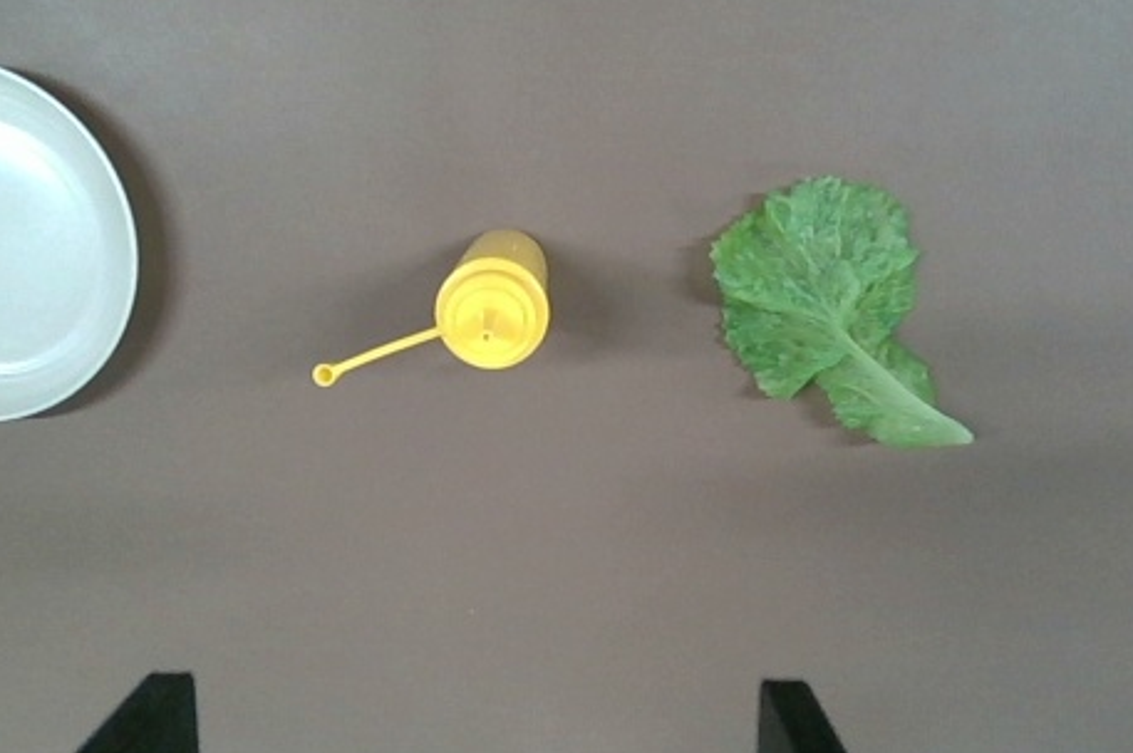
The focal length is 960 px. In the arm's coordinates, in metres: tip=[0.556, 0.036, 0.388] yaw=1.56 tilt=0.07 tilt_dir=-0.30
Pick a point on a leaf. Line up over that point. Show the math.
Leaf: pixel (816, 268)
Going straight down, the gripper lands at: (537, 333)
Error right in the picture ≈ 0.153 m
Error up in the picture ≈ 0.038 m
Picture right, in the arm's axes = (cos(yaw), sin(yaw)) = (cos(1.56), sin(1.56)) = (0.011, 1.000)
Picture up, in the arm's axes = (-sin(yaw), cos(yaw)) = (-1.000, 0.011)
Move = error right · picture right + error up · picture up = 0.153 · (0.011, 1.000) + 0.038 · (-1.000, 0.011) = (-0.036, 0.153) m
Goal = tip + move = (0.556, 0.036) + (-0.036, 0.153) = (0.520, 0.189) m
Length of the move = √((-0.036)² + 0.153²) = 0.157 m
Lined up to begin with (within 0.02 m)? 0.157 ≥ 0.02, so no
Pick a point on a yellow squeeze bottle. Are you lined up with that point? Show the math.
Yellow squeeze bottle: pixel (489, 310)
Going straight down, the gripper lands at: (537, 333)
Error right in the picture ≈ -0.016 m
Error up in the picture ≈ 0.035 m
Picture right, in the arm's axes = (cos(yaw), sin(yaw)) = (cos(1.56), sin(1.56)) = (0.011, 1.000)
Picture up, in the arm's axes = (-sin(yaw), cos(yaw)) = (-1.000, 0.011)
Move = error right · picture right + error up · picture up = -0.016 · (0.011, 1.000) + 0.035 · (-1.000, 0.011) = (-0.035, -0.016) m
Goal = tip + move = (0.556, 0.036) + (-0.035, -0.016) = (0.521, 0.020) m
Length of the move = √((-0.035)² + (-0.016)²) = 0.038 m
Lined up (within 0.02 m)? 0.038 ≥ 0.02, so no
